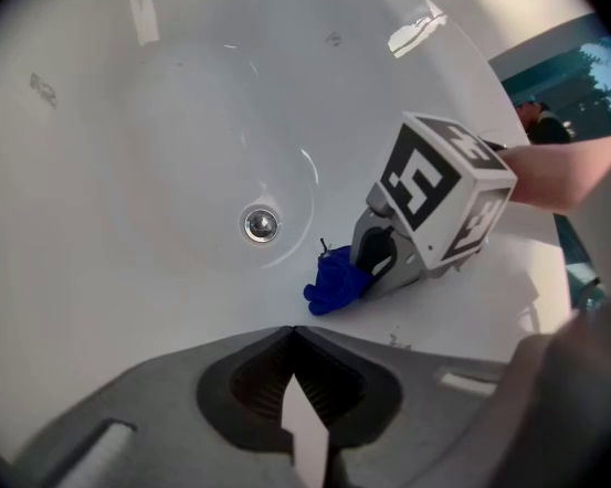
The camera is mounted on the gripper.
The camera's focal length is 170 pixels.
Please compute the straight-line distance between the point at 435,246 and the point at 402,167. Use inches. 2.2 in
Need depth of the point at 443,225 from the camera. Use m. 0.083 m
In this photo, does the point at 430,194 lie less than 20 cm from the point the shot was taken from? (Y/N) Y
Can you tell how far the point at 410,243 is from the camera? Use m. 0.139 m
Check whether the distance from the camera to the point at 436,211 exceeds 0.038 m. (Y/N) Y
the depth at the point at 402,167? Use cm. 9.8 cm
